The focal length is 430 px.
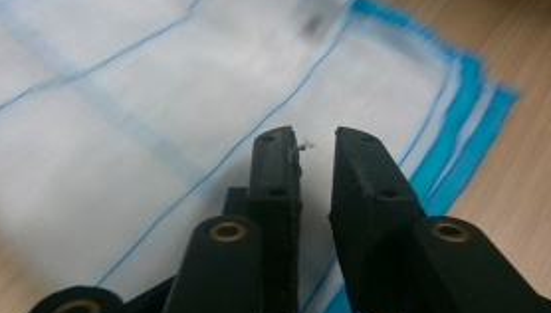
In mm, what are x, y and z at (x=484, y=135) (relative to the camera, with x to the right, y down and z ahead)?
(83, -8, 170)

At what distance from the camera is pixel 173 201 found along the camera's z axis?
13.1 centimetres

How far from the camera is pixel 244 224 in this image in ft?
0.239

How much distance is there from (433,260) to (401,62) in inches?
4.93

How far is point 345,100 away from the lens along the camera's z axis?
16.1 cm

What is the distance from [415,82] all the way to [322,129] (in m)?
0.047

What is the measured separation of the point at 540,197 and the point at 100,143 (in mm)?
158

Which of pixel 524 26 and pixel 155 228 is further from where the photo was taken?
pixel 524 26

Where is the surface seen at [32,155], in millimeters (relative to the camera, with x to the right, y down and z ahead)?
(-74, 0, 131)

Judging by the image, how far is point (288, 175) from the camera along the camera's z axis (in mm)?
86

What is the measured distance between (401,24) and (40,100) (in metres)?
0.142

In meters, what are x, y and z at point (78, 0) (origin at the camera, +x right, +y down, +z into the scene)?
(-0.074, -0.059, 0.160)

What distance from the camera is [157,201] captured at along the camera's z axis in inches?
5.14

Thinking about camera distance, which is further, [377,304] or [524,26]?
[524,26]

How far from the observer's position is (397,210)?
0.075 metres

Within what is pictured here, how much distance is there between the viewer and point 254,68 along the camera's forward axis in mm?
161

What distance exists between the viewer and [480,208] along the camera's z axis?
15.5 cm

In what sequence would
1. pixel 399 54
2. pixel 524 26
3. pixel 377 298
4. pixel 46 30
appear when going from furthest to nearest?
pixel 524 26
pixel 399 54
pixel 46 30
pixel 377 298

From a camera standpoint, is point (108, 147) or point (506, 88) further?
point (506, 88)

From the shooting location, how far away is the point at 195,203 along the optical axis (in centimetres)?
13.2

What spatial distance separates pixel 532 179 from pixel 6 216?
18.1cm

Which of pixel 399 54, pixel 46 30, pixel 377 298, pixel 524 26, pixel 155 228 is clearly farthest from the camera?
pixel 524 26

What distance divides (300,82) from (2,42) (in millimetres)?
105
